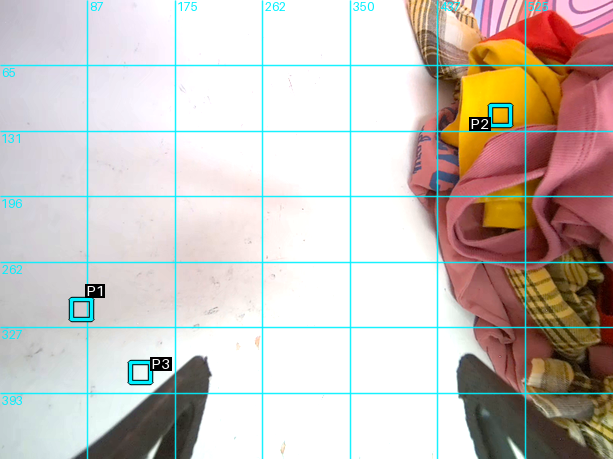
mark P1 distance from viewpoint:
15.5 cm
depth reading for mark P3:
15.6 cm
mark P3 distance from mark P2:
32.6 cm
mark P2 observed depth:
21.7 cm
